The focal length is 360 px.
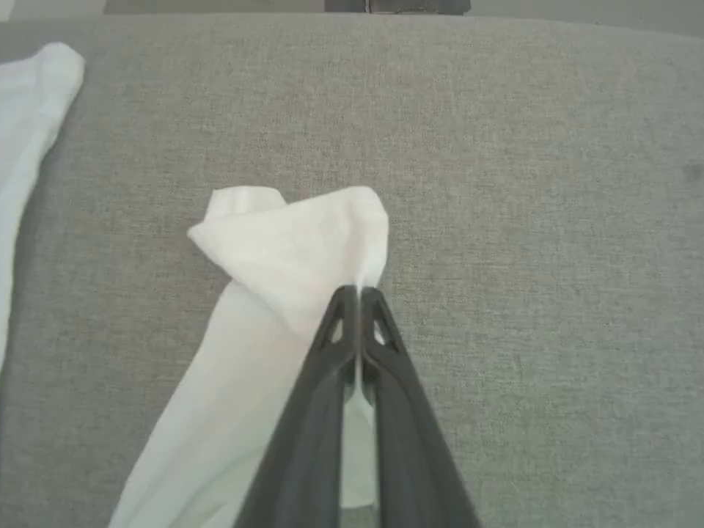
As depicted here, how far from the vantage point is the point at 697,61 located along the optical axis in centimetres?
19.9

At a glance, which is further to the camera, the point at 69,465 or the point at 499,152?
the point at 499,152

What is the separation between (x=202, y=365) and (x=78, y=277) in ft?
0.22

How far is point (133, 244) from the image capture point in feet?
0.50

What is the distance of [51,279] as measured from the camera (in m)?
0.15

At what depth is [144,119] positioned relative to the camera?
6.69 inches

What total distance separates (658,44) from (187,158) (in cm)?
26.4

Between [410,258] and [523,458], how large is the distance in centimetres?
8.9

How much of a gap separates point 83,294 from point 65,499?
0.253ft

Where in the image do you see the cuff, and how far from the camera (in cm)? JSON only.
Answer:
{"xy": [294, 235], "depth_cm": 14.2}

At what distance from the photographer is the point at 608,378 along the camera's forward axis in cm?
14.7

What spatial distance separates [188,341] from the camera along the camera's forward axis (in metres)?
0.14

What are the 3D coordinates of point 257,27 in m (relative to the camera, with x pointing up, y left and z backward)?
(0.130, 0.051, -0.193)

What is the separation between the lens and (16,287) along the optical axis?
0.484ft

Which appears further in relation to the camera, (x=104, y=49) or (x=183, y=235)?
(x=104, y=49)

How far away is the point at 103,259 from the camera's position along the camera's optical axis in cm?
15.0

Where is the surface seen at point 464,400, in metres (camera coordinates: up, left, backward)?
(-0.053, -0.044, -0.142)
